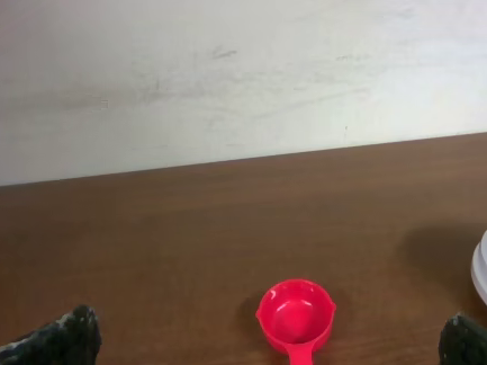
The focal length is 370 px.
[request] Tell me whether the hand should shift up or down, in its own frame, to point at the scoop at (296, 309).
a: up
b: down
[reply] b
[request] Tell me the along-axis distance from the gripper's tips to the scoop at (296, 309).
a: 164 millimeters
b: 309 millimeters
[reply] a
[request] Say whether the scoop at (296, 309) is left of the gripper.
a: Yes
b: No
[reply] b
